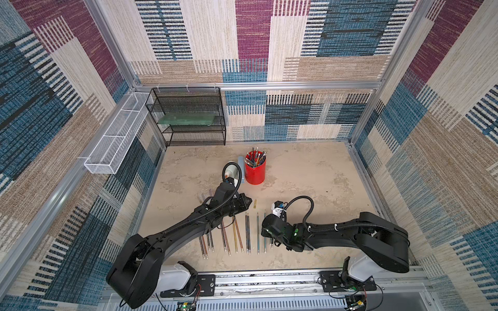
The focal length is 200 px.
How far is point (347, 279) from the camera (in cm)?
65.9
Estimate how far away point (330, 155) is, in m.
1.169
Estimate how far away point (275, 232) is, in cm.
67.2
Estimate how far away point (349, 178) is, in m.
1.061
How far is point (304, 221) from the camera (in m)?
0.644
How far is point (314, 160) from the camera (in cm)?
115.1
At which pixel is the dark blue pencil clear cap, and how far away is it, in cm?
(245, 214), 93.4 cm
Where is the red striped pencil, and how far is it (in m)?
(205, 250), 0.831 m
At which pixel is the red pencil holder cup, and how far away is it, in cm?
(255, 160), 96.0 cm
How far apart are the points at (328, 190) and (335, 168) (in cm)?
15.8
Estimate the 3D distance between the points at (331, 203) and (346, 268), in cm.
35.0
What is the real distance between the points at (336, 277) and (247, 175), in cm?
56.9
